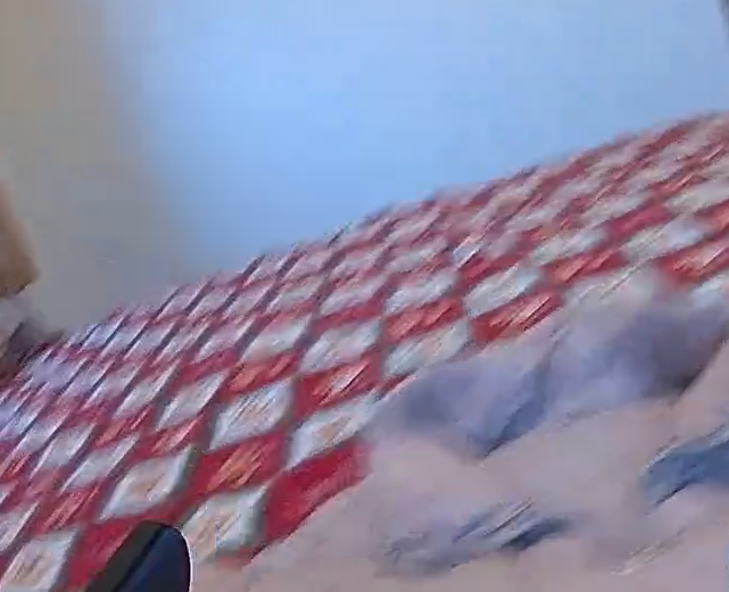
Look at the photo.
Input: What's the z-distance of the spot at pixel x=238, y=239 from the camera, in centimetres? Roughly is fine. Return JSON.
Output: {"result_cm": 225}
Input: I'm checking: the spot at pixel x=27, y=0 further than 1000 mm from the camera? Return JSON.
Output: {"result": true}
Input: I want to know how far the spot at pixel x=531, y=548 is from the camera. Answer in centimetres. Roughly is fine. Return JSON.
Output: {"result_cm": 34}
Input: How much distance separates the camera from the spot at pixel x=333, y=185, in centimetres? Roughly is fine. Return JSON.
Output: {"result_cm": 220}
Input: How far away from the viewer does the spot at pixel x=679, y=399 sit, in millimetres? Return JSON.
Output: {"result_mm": 403}
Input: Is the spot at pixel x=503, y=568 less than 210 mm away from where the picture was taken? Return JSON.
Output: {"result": false}
